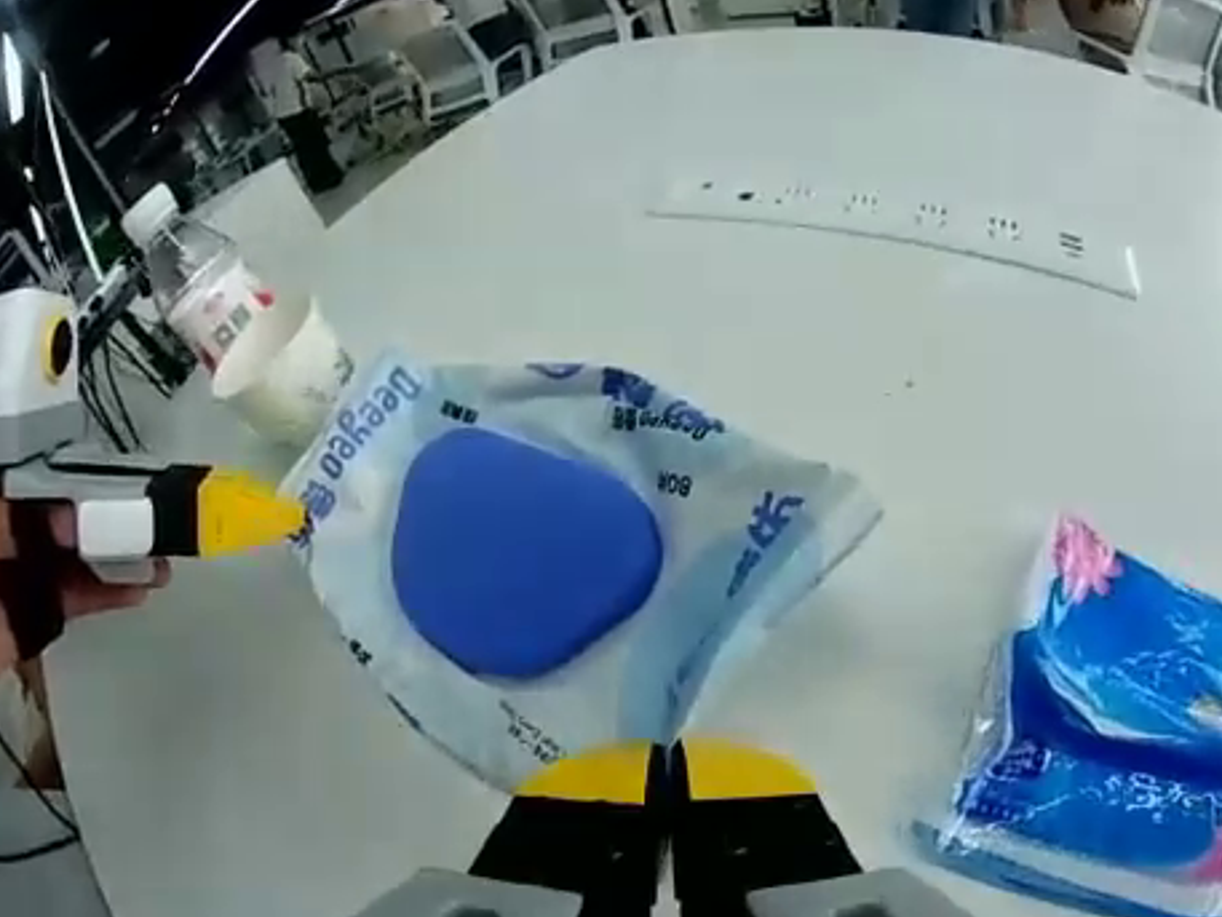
If a tape measure were stretched from the paper cup to the blue disc, which way would it unroll in the image, left or right?
right
If the blue disc were moved slightly leftward in the frame, would it get farther from the blue tissue pack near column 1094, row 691 in the image?
yes
To avoid crossing, the arm entering from the image's right edge should take which object, the blue tissue pack or the paper cup?
the blue tissue pack
Suppose a cable pulls the blue tissue pack and the blue disc toward the lens at the same speed. Does the blue tissue pack arrive first?
yes
